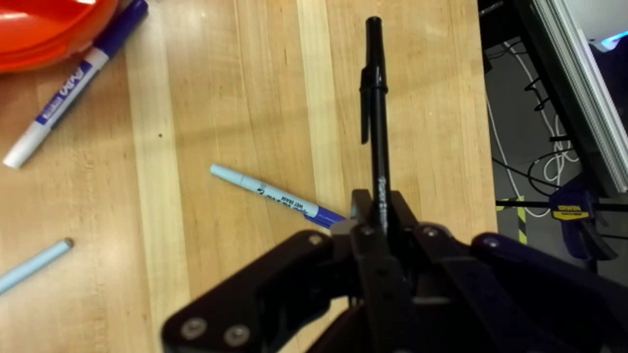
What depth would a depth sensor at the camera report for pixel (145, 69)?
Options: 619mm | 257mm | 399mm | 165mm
257mm
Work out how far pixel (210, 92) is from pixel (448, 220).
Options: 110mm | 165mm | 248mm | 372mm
248mm
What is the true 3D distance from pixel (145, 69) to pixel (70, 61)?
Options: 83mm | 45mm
45mm
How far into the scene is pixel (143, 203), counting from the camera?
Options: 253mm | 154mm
253mm
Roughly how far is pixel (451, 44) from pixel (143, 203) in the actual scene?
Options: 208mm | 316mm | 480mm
316mm
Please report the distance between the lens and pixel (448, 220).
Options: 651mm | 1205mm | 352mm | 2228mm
352mm
